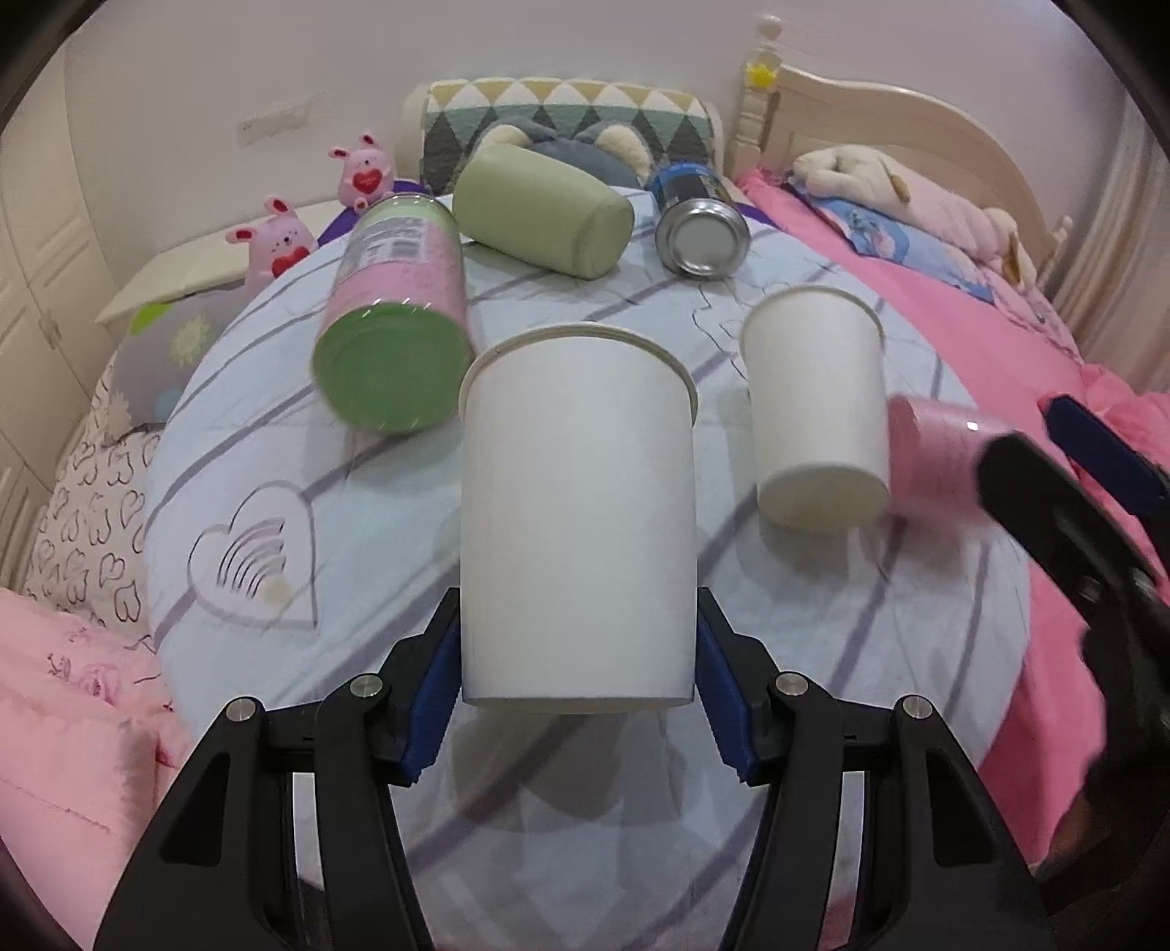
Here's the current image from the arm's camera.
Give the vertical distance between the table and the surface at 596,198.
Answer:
Measured up from the table, the surface at 596,198 is at 2.1 inches.
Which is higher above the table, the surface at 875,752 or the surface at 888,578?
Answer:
The one that's higher is the surface at 875,752.
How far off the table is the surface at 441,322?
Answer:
Measured up from the table, the surface at 441,322 is at 2.0 inches.
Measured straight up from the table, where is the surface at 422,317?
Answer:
The surface at 422,317 is 2.1 inches above the table.
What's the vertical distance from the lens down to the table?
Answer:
The lens's height over the table is 5.5 inches.
